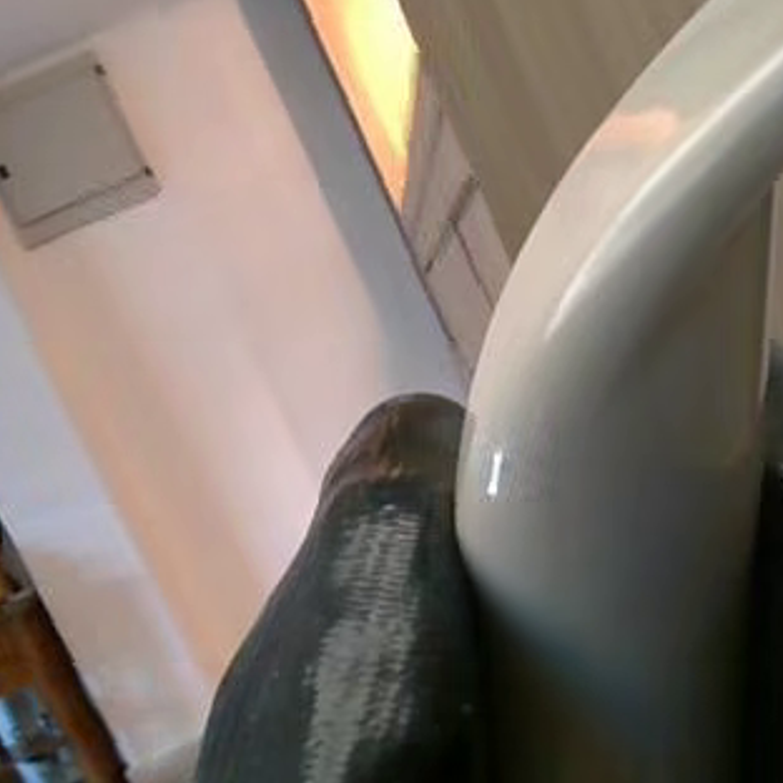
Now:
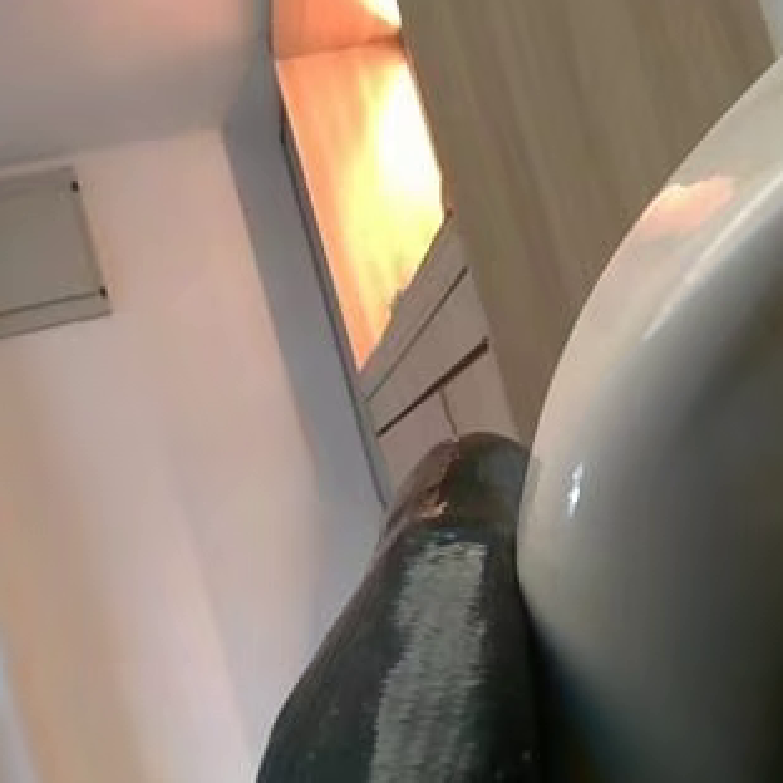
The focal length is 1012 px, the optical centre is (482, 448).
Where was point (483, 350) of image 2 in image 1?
[473, 189]
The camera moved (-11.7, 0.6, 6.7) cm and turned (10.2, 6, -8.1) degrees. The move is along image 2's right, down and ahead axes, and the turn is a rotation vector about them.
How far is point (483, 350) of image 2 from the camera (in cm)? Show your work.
In image 1: (473, 189)
Lens distortion: small
Corrected for the turn = (473, 189) rotated by (-10.2, -6, 8.1) degrees = (392, 367)
Disparity in x = 392 − 483 = -91 px
Pixels from centre = 392 − 482 = -90 px
Depth = (focal length × move right − pixels from centre × move ahead) ÷ disparity = (1012 × (-11.7) − (-90) × 6.7) ÷ (-91) = (-11840.4 − (-603)) ÷ (-91) = -11237.4 ÷ (-91) = 123.5 cm
